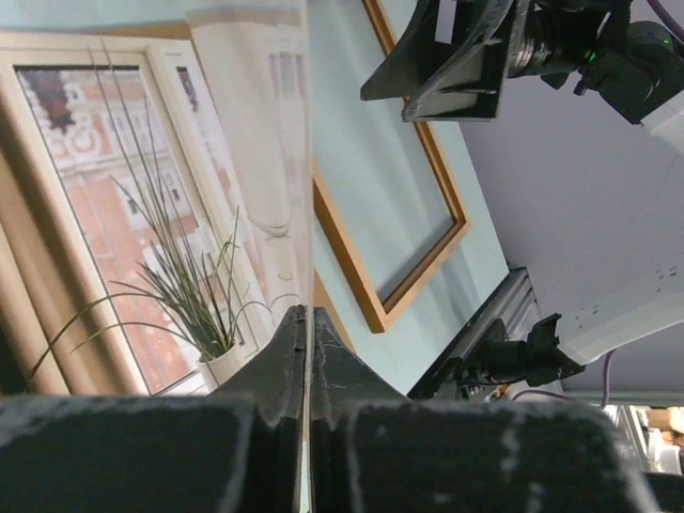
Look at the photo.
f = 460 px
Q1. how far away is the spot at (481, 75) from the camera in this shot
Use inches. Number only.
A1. 15.2

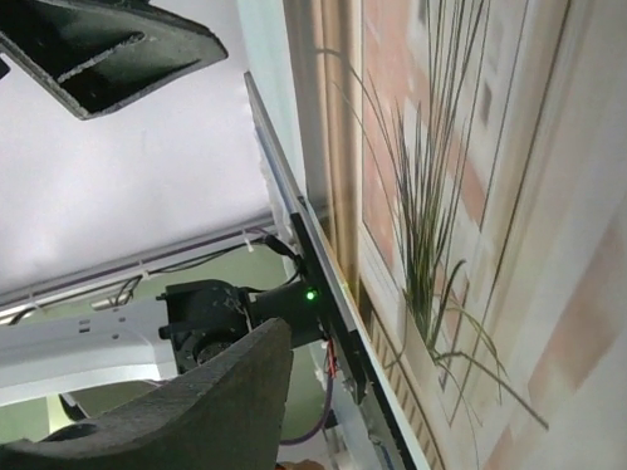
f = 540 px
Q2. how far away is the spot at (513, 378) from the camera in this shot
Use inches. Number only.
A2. 5.8

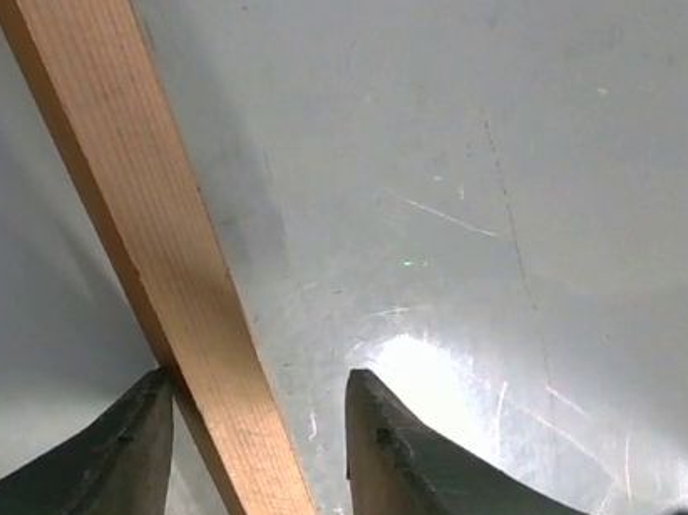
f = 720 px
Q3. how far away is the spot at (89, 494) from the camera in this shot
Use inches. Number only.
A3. 3.1

